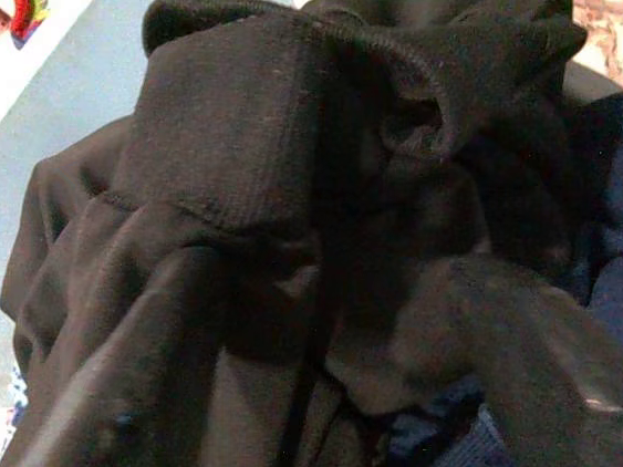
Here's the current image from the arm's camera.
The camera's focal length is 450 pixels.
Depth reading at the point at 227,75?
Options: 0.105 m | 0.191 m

0.105 m

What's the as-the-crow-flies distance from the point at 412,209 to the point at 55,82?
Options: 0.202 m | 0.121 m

0.202 m

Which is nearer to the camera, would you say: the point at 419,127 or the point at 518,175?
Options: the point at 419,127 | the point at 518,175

the point at 419,127

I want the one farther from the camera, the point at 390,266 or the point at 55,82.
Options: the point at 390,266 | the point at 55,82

the point at 55,82

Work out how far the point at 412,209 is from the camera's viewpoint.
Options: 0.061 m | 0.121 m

0.121 m

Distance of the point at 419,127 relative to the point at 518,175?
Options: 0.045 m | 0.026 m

0.045 m

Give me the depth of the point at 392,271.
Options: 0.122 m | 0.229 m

0.122 m

